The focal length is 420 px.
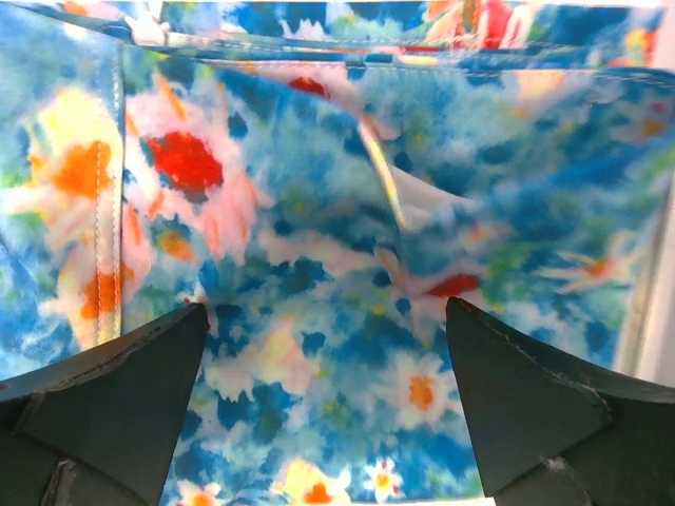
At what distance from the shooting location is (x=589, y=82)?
0.145 m

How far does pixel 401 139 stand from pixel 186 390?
0.352 feet

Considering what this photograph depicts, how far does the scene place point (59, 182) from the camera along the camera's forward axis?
0.117 meters

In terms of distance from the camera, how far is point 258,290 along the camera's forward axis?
147 millimetres

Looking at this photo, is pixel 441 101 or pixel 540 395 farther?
pixel 441 101

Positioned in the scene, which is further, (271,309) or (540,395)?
(271,309)

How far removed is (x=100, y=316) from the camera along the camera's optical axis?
0.128 meters

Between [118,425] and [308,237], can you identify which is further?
[308,237]

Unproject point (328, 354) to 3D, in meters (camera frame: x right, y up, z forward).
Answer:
(-0.004, -0.037, 0.157)

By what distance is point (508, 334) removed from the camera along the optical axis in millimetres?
105

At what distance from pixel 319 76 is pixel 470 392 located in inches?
4.24

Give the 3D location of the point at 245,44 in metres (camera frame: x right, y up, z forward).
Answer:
(-0.030, 0.066, 0.130)

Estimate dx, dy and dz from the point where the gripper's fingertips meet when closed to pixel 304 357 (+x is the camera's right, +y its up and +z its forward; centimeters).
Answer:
(-0.8, -1.9, 0.6)

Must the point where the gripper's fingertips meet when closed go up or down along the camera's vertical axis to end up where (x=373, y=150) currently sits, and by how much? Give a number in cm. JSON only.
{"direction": "up", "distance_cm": 5.4}

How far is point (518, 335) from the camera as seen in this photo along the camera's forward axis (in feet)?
0.343

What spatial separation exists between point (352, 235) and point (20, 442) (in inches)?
4.14

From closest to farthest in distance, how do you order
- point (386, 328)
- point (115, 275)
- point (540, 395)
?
point (540, 395) → point (115, 275) → point (386, 328)

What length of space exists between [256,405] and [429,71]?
0.132 metres

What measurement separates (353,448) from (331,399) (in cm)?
2.2

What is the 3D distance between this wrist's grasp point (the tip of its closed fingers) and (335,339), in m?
0.015

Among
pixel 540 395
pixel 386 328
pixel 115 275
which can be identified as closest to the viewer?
pixel 540 395

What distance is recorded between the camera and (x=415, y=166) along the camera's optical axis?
0.476 feet

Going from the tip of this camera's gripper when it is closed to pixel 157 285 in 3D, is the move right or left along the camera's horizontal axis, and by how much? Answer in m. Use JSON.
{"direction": "left", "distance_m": 0.054}

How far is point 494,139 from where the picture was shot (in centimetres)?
14.5

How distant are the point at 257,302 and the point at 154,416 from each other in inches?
2.05

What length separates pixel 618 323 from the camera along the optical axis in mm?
167

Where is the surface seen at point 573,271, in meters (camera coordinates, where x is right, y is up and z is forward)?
(0.091, -0.006, 0.161)
